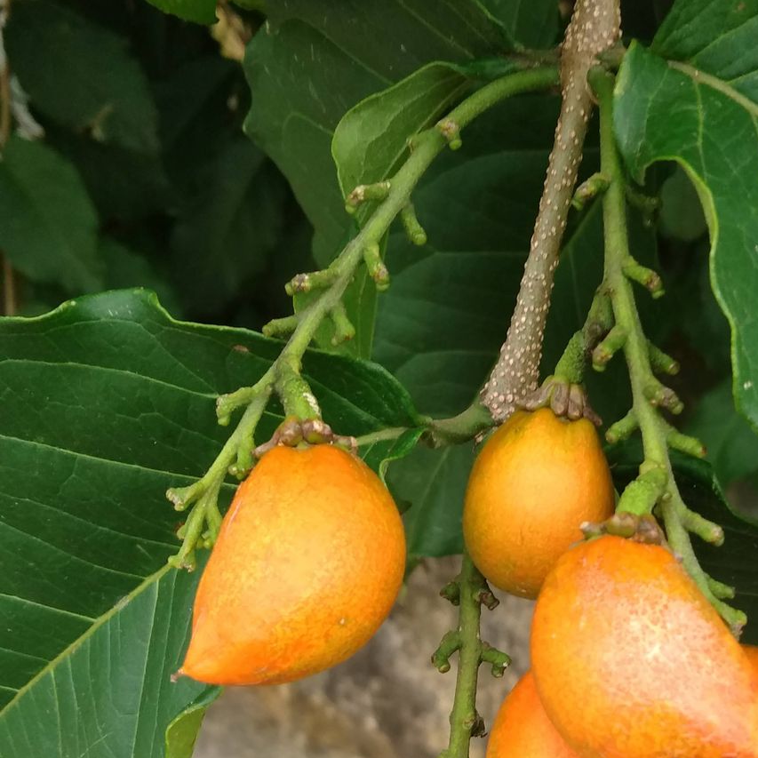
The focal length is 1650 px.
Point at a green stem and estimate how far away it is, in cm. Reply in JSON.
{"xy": [644, 374], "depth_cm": 18.8}
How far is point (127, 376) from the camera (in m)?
0.220
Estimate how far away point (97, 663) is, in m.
0.230
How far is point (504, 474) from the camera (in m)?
0.190
